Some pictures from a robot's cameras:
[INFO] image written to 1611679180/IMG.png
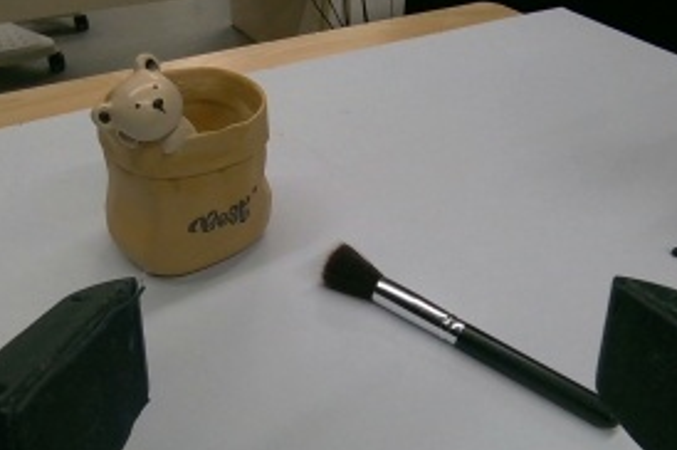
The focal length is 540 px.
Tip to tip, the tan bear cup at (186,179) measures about 4 inches.
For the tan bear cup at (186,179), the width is 3 inches.
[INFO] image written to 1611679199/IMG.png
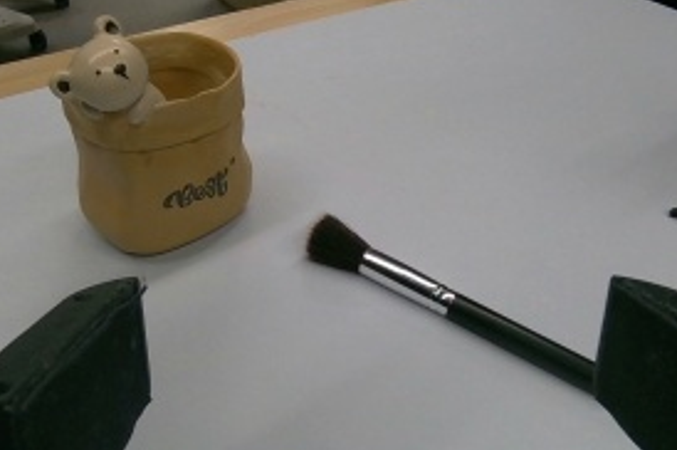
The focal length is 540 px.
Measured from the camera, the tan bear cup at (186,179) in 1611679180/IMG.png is 9 inches away.
